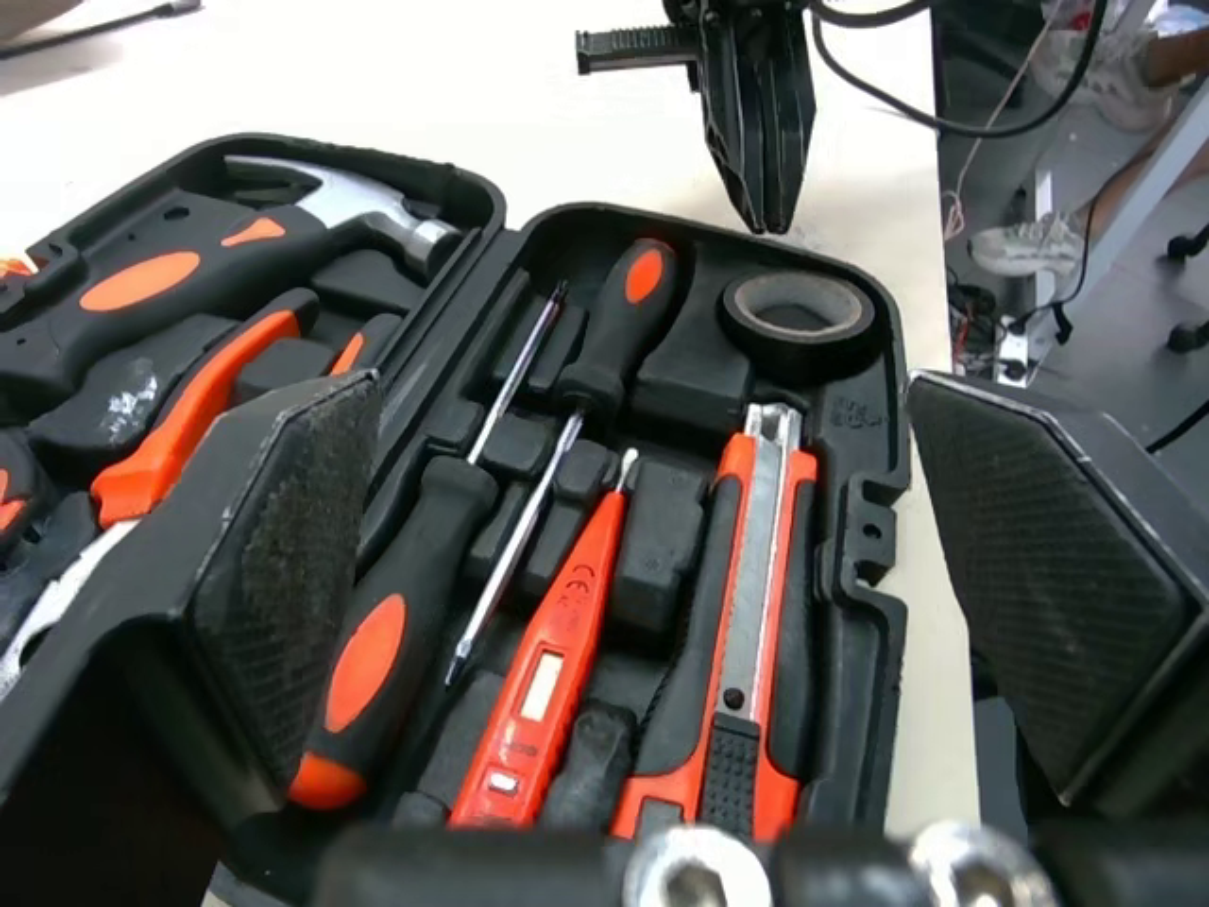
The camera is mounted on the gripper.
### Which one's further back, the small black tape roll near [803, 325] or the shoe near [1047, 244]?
shoe

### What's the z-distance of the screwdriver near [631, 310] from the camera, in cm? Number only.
25.0

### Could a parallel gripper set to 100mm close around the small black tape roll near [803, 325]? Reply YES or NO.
YES

